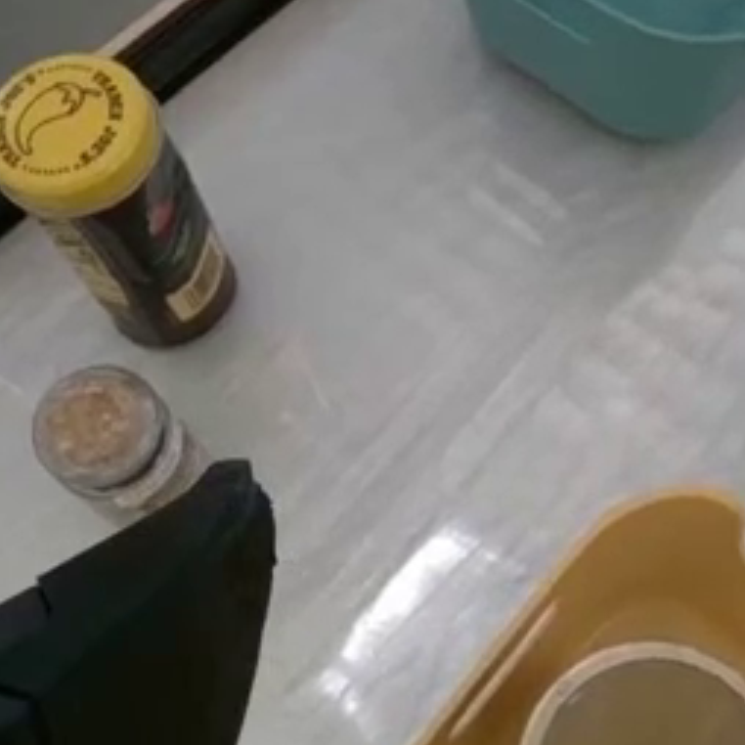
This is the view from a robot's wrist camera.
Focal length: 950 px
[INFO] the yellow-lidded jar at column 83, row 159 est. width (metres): 0.046
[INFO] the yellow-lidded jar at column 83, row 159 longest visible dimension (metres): 0.108
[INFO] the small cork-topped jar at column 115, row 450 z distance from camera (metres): 0.290
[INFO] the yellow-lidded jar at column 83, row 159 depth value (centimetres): 26.7
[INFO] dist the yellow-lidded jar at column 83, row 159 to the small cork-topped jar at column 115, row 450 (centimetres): 8.8
